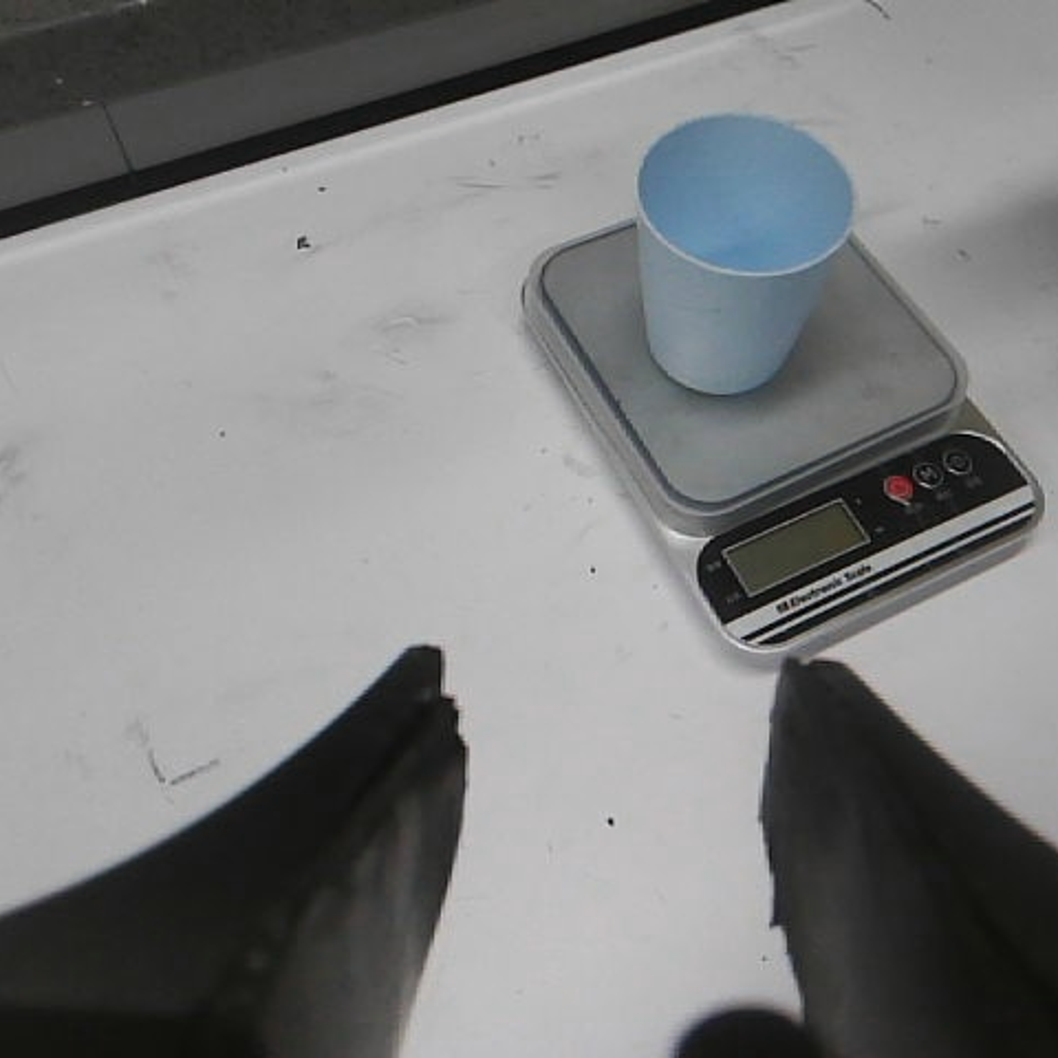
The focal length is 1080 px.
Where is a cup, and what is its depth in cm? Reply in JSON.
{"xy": [743, 197], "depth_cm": 40.5}
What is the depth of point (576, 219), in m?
0.52
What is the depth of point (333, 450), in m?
0.44
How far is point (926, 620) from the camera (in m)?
0.42
